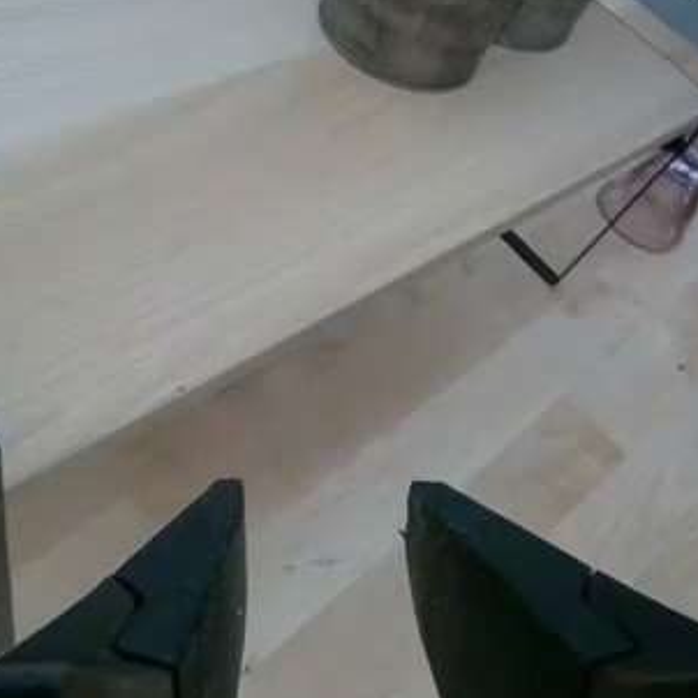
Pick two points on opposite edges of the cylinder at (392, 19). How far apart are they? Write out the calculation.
True size ≈ 7.4 cm
Endpoints: (320, 19), (502, 19)
Size in the image = 502 − 320 = 182 px
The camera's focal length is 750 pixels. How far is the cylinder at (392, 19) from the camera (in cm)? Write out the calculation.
Distance = focal length × true size / size in the image = 750 × 7.4 / 182 = 30.5 cm
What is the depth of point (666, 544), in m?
0.408
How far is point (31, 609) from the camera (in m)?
0.313
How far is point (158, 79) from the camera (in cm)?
28.0
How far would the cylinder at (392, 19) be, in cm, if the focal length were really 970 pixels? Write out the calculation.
Distance = focal length × true size / size in the image = 970 × 7.4 / 182 = 39.4 cm
